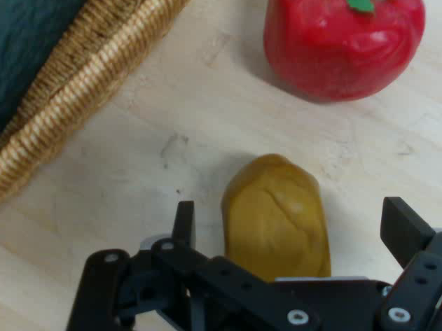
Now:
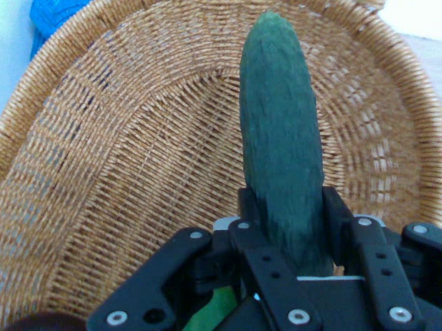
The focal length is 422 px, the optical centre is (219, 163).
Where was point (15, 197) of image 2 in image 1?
out of view
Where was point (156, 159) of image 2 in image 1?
out of view
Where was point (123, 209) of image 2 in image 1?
out of view
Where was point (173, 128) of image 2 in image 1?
out of view
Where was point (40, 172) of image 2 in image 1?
out of view
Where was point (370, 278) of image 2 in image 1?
on the gripper
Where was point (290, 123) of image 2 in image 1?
out of view
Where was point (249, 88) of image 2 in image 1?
out of view
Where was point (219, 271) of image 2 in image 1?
moved
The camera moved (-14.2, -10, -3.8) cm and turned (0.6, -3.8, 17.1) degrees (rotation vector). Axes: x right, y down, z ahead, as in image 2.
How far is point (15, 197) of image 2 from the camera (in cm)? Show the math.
In image 1: out of view, so can't triangulate
Depth by eye ≈ 28.9 cm
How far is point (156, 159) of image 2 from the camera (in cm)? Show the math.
In image 1: out of view, so can't triangulate
Depth by eye ≈ 32.1 cm
